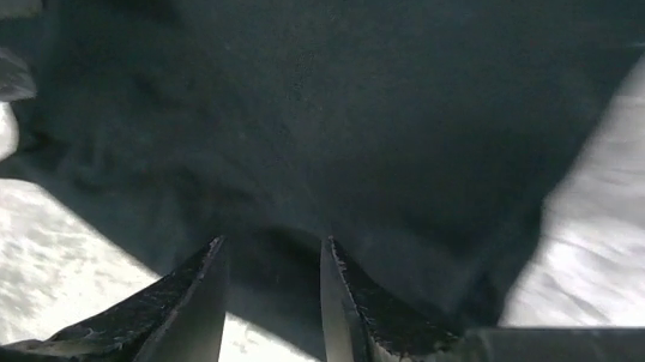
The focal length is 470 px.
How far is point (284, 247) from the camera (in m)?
0.207
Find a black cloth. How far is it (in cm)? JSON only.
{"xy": [276, 77], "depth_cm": 18.0}
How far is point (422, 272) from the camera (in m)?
0.182
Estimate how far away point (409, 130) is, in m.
0.162
